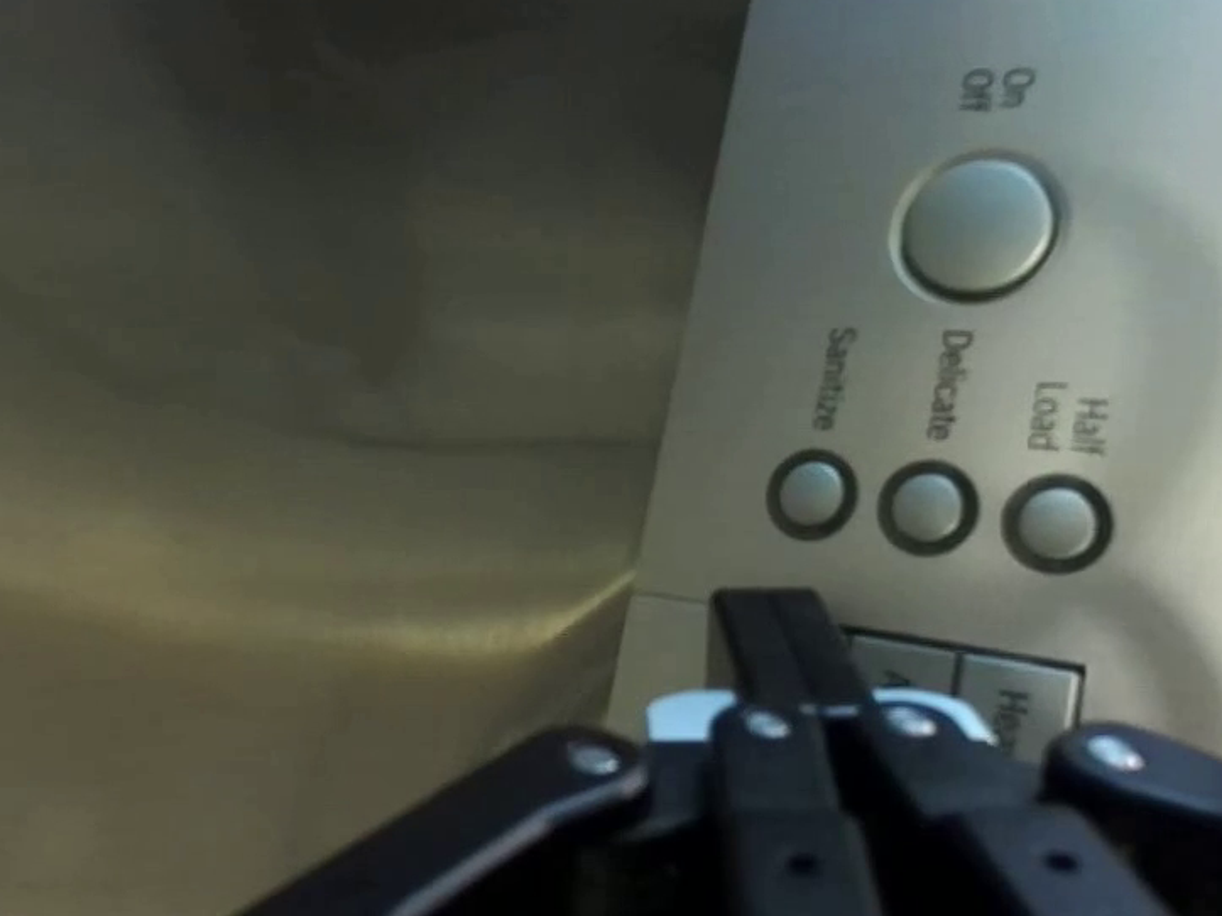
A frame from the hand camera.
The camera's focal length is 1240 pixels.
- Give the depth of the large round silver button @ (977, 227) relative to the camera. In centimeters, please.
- 17.9 cm
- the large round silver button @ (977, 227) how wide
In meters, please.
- 0.021 m
